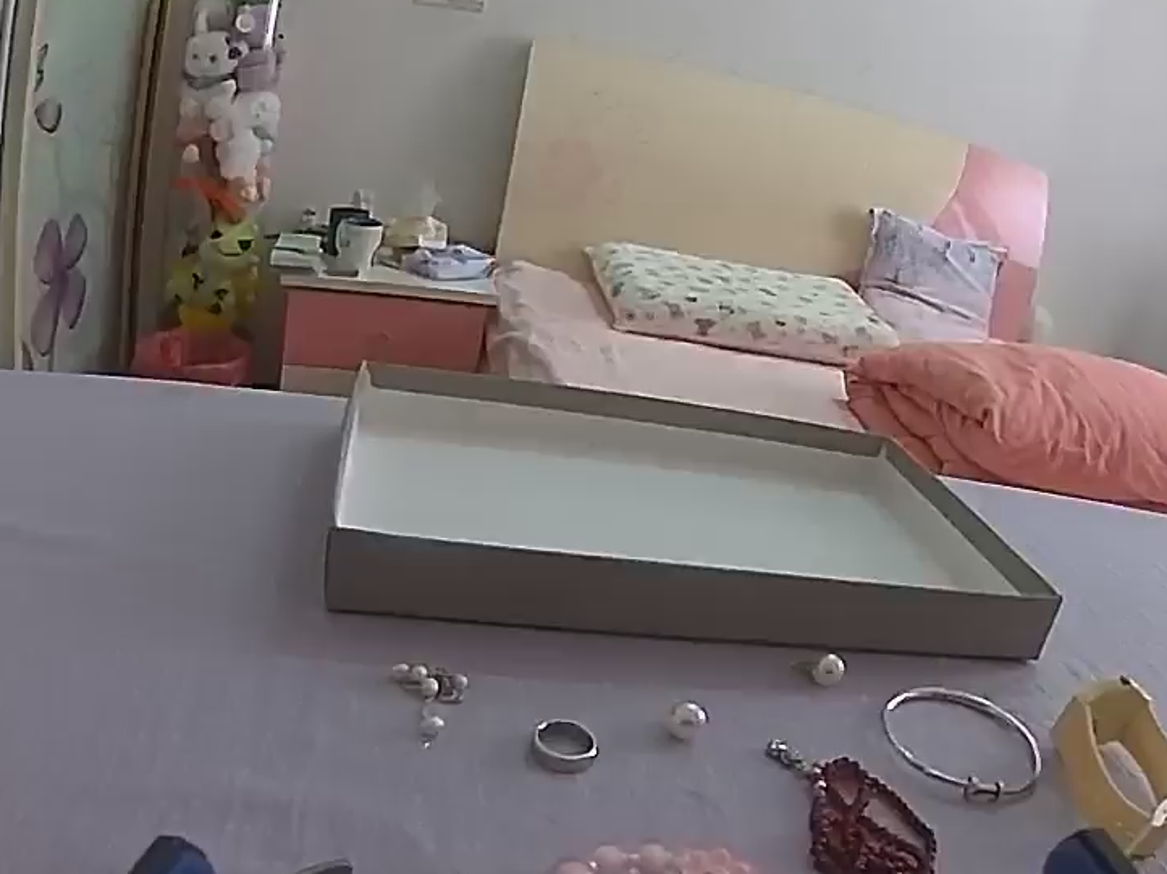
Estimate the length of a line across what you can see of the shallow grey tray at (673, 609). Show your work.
Actual span: about 33.8 cm
Edge pixels: (332, 488), (1004, 540)
Apparent span = sqrt((1004 - 332)^2 + (540 - 488)^2) = 674 px
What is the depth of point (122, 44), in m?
1.674
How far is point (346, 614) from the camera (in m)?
0.367
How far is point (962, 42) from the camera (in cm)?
231.0
